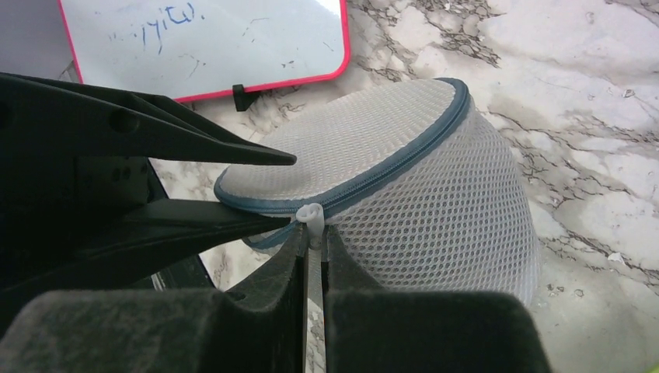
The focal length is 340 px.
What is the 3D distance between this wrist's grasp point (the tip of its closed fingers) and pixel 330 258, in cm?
4.8

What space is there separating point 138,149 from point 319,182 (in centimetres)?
7.3

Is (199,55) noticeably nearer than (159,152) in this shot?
No

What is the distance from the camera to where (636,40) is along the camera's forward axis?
277 millimetres

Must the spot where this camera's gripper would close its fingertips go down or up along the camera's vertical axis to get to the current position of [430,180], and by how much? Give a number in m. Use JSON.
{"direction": "up", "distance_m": 0.022}

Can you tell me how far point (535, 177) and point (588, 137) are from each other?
0.052m

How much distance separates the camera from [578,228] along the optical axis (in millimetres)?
262

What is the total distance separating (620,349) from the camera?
0.236 meters

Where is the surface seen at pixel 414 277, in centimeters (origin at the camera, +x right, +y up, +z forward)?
(3.8, -4.0, 15.3)

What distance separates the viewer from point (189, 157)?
13.1 cm

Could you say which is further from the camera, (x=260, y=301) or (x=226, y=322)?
(x=260, y=301)

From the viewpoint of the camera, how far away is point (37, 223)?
115mm

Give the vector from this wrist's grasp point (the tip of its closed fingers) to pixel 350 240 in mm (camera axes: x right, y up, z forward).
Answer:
(15, -4, -4)

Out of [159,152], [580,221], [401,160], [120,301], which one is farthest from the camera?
[580,221]

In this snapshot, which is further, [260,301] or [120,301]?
[260,301]

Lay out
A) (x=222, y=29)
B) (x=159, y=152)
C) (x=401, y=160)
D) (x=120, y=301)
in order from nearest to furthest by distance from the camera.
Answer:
(x=120, y=301)
(x=159, y=152)
(x=401, y=160)
(x=222, y=29)

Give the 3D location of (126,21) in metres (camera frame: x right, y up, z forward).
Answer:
(-0.267, 0.218, 0.432)

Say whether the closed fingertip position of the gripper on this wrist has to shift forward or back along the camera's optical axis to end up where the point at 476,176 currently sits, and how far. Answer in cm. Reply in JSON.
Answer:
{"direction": "forward", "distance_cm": 2.5}

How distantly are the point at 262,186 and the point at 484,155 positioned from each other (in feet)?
0.388

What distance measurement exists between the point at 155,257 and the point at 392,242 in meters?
0.098

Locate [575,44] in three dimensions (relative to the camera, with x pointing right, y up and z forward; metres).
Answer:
(0.216, 0.128, 0.294)

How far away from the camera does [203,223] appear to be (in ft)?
0.485

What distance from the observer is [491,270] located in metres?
0.168

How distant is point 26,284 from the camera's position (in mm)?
100

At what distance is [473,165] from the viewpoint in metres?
0.173

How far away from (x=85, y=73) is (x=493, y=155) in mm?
558

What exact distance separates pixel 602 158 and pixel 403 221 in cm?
22.3
